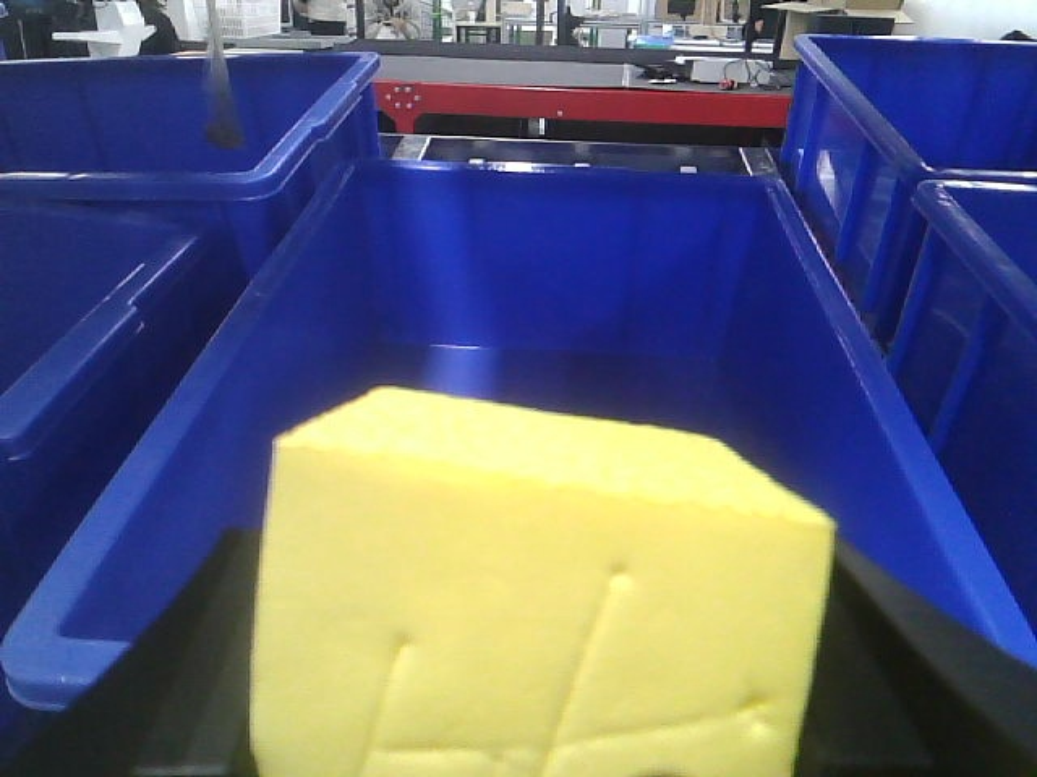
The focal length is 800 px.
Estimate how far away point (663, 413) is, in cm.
64.7
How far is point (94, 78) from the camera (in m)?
0.827
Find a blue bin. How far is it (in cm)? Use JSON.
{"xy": [551, 259], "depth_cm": 68.2}
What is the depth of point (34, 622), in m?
0.278
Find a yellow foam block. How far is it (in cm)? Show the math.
Position in the image: (535, 583)
Edge pixels: (258, 582), (828, 582)
Size in pixels = 828 - 258 = 570 px
True size ≈ 5.6 cm
Distance from the camera = focal length * true size / size in pixels = 800 * 5.6 / 570 = 7.9 cm
